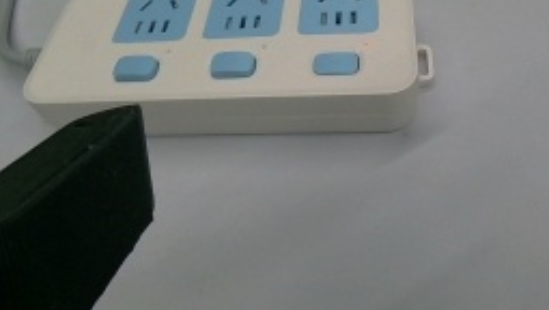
<question>From the camera's point of view, which is nearer: point column 379, row 100 or point column 31, row 138? Answer in a sentence.</question>
<answer>That would be point column 379, row 100.</answer>
<question>Point column 466, row 201 vs point column 50, row 308: is the first one nearer the camera? Reply YES or NO.</question>
<answer>NO</answer>
<question>Tell me the distance from the viewpoint to the power strip at column 231, row 57. [centimeters] No need to be exact. Tell me briefly.</question>
<answer>Looks like 19cm.</answer>
<question>Looking at this photo, what's the depth of point column 72, row 16 in centimeters? No need to be exact. Answer in a sentence.</question>
<answer>The camera is 23cm from point column 72, row 16.</answer>
<question>Tell me how far into the scene point column 293, row 300 sits, measured from the camera. [centimeters] No need to be exact. Answer in a sentence.</question>
<answer>The camera is 17cm from point column 293, row 300.</answer>
<question>How distant is the power strip at column 231, row 57 from point column 50, row 308 in centimeters? No need to be exact. Tell me briefly.</question>
<answer>Close to 14cm.</answer>
<question>How far does the camera sit from point column 156, row 278 in centimeters? No need to be exact. Answer in a sentence.</question>
<answer>The depth is 19cm.</answer>
